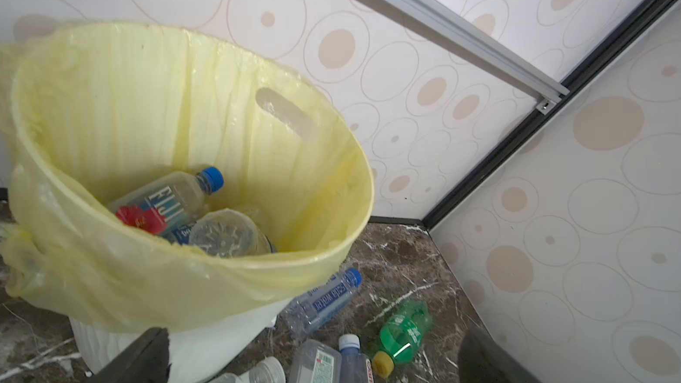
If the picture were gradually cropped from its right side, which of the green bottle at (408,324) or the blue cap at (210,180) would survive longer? the blue cap
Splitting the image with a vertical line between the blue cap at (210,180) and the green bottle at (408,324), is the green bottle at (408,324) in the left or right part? right
